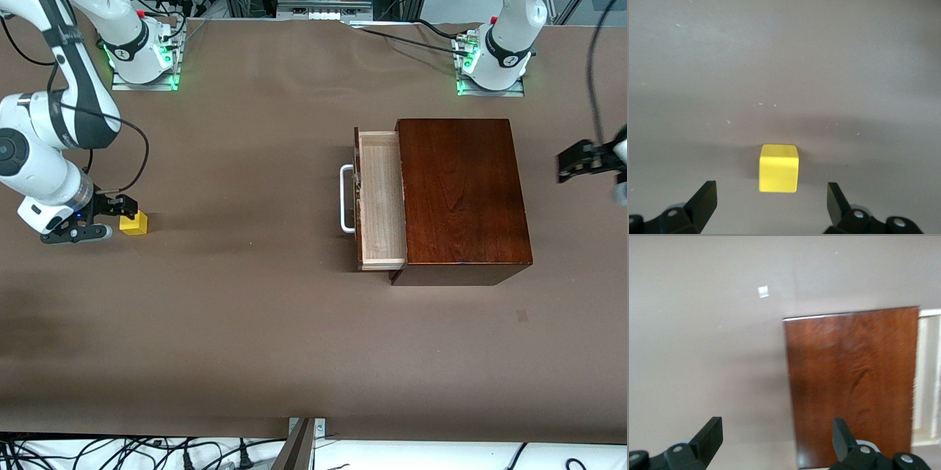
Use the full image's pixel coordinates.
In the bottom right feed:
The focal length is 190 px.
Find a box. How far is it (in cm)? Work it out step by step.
Position in the image: (853, 382)
Endpoints: (791, 394), (913, 382)
Size in the image = √((913 - 791)² + (394 - 382)²) = 123 px
Real size ≈ 25.0 cm
Depth = focal length · real size / size in the image = 190 · 25.0 / 123 = 38.6 cm
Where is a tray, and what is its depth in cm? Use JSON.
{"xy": [927, 377], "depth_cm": 47.3}
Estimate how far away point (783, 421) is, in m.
0.634
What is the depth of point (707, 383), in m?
0.610
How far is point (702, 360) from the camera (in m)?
0.592
